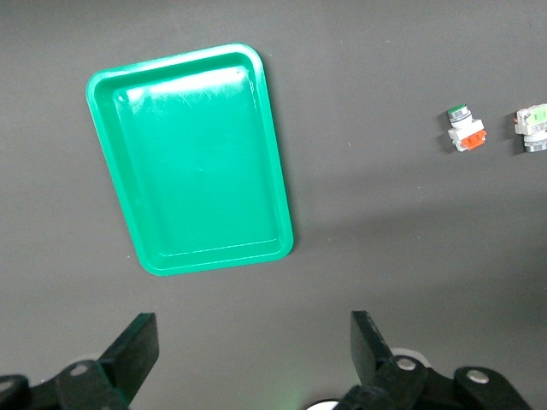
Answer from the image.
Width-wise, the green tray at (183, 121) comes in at 26.4 centimetres.
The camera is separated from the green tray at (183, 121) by 51.6 centimetres.
